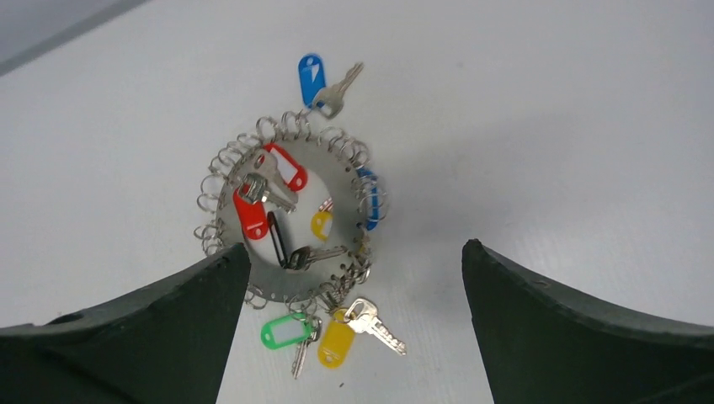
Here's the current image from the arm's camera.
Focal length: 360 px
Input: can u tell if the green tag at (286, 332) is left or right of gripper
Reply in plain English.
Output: Compared with the jaws, the green tag at (286, 332) is off to the left.
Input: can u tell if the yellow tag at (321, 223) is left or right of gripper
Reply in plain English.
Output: Compared with the jaws, the yellow tag at (321, 223) is off to the left.
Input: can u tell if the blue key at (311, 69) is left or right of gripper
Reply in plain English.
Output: Compared with the jaws, the blue key at (311, 69) is off to the left.
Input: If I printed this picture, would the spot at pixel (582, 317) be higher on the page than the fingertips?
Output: No.
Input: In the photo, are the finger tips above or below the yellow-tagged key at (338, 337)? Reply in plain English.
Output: The finger tips appear above the yellow-tagged key at (338, 337) in the photo.
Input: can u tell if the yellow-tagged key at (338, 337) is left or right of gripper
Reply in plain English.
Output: Compared with the jaws, the yellow-tagged key at (338, 337) is off to the left.
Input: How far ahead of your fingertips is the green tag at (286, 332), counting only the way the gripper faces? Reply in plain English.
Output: The along-axis distance from the fingertips to the green tag at (286, 332) works out to 1.1 inches.
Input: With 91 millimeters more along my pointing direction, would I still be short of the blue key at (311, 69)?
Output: yes
